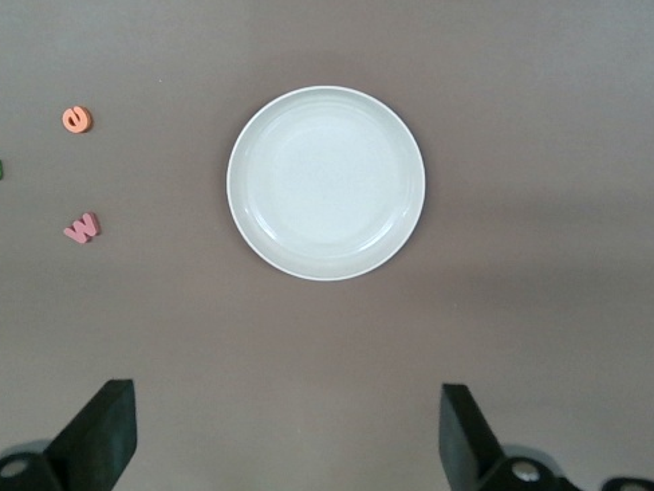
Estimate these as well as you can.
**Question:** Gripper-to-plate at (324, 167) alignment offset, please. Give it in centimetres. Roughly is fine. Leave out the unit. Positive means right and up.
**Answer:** [+1, +6]

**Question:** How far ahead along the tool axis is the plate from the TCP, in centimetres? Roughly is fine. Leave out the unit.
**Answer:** 38

